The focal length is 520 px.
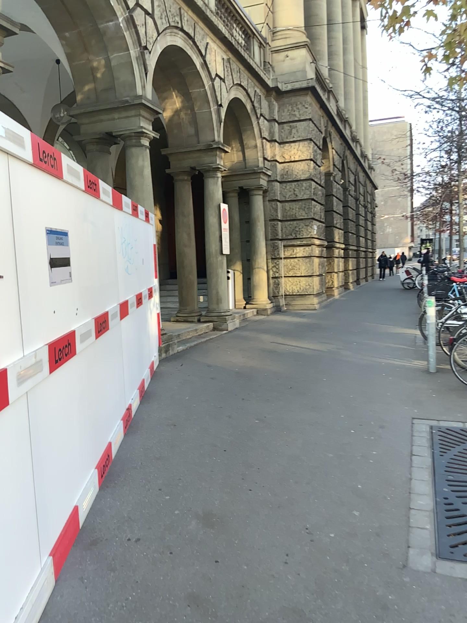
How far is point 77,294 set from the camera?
3109 mm

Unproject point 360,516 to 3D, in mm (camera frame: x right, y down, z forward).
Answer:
(743, 1230, 3025)

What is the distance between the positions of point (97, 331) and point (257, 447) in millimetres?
1553

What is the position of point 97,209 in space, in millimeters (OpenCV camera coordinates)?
(-990, -698, 3801)

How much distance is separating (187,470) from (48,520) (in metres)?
1.37

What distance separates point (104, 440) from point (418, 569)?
2.27 metres

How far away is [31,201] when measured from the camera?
7.75 ft

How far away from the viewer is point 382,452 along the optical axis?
12.9 feet

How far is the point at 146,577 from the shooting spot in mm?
2498

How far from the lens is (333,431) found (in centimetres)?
441

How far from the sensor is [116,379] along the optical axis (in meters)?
4.41

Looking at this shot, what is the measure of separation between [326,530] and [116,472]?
157 cm

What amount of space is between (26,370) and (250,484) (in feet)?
6.02

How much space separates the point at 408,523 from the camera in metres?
2.94

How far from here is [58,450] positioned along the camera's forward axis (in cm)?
265

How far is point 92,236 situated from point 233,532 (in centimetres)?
211

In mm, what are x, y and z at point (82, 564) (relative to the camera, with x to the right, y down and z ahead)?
(-752, 1305, 2607)

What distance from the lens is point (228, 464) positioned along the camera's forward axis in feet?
12.4
